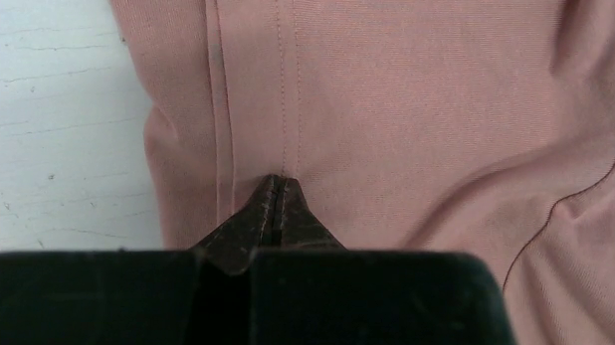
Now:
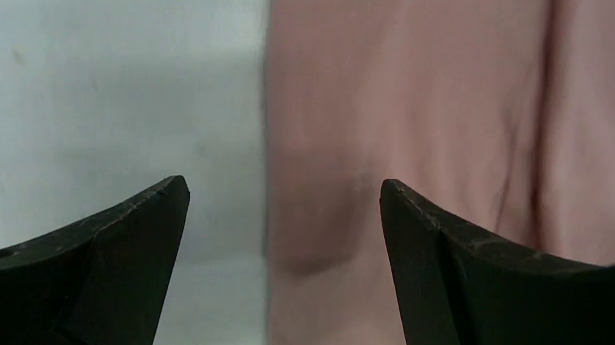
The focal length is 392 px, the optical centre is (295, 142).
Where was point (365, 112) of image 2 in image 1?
out of view
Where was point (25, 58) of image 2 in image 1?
out of view
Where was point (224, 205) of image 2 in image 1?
out of view
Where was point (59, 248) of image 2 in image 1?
on the gripper
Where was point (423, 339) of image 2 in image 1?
on the gripper
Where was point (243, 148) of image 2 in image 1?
out of view
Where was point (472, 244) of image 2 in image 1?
on the gripper
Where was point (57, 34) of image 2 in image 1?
out of view
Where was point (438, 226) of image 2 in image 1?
on the gripper
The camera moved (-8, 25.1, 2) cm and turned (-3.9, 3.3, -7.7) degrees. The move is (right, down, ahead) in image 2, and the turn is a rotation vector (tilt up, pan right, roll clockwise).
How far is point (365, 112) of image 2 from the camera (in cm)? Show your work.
In image 1: out of view, so can't triangulate
Estimated depth ≈ 16.9 cm
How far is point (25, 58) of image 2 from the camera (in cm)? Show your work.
In image 1: out of view, so can't triangulate
Estimated depth ≈ 15.2 cm
